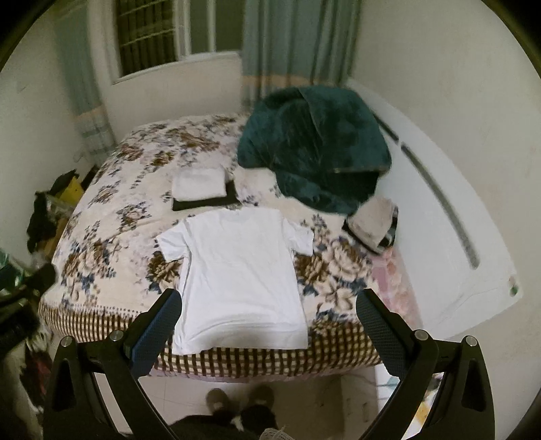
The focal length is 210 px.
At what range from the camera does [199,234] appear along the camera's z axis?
3.303ft

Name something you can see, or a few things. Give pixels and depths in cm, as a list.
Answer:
- white headboard (449, 217): 74.0 cm

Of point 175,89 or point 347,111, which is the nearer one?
point 347,111

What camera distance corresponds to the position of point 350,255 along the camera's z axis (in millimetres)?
1041

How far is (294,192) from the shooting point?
1.235 metres

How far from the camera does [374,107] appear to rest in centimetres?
131.9

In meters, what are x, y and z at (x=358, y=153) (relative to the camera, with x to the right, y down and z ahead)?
(0.544, -0.486, 1.169)

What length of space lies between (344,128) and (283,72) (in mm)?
1120

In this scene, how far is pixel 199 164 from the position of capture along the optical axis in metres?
1.342

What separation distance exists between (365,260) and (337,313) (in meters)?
0.345

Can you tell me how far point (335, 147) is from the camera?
3.858ft

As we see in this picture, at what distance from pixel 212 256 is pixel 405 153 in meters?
1.282

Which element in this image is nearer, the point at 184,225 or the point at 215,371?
the point at 215,371

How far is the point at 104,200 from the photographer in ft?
3.632

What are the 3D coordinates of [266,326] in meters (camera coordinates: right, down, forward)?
(-0.019, 0.380, 0.776)

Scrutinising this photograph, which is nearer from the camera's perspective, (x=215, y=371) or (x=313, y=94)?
(x=215, y=371)

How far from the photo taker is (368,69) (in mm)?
1281

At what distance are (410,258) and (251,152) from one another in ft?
3.968
